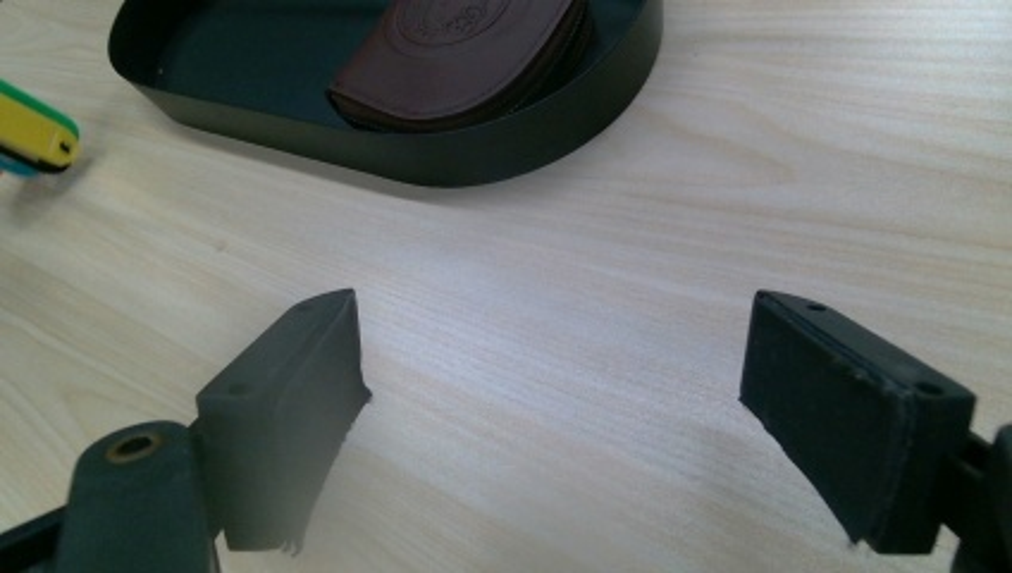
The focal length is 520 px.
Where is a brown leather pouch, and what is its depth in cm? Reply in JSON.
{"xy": [461, 60], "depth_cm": 18.7}
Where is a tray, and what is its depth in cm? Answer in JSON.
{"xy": [478, 149], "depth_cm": 17.9}
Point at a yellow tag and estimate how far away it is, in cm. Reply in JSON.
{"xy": [36, 132], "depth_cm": 24.7}
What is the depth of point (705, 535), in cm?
12.9
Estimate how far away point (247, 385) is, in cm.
6.8
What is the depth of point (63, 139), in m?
0.26
